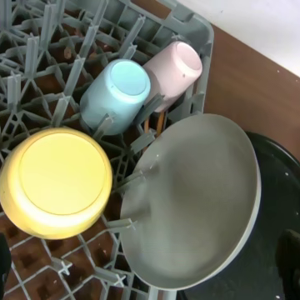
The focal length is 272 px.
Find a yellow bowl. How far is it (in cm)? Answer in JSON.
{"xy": [55, 181], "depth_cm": 25.4}
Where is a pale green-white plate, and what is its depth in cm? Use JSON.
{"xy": [190, 200], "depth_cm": 29.2}
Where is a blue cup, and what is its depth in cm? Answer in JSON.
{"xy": [117, 94], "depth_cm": 29.7}
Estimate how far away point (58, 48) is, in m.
0.396
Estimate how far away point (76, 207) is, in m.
0.254
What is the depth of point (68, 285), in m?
0.315
